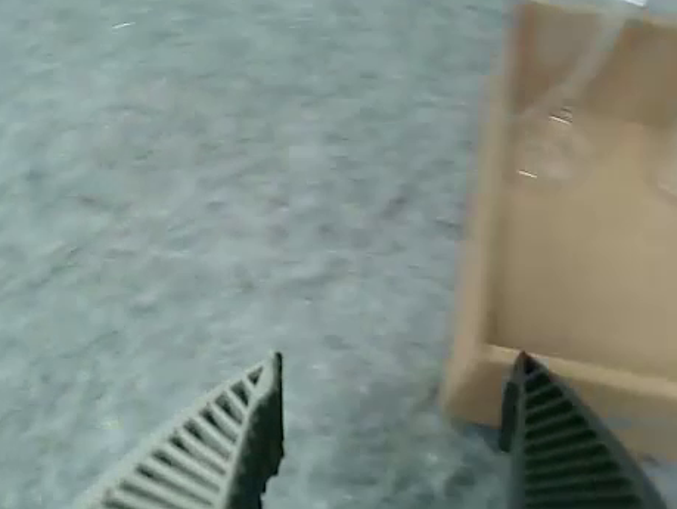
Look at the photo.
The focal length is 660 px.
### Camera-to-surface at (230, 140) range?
~27.5 cm

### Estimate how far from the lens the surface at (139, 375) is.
~22.7 cm

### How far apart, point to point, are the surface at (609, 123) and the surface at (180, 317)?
~19.3 cm

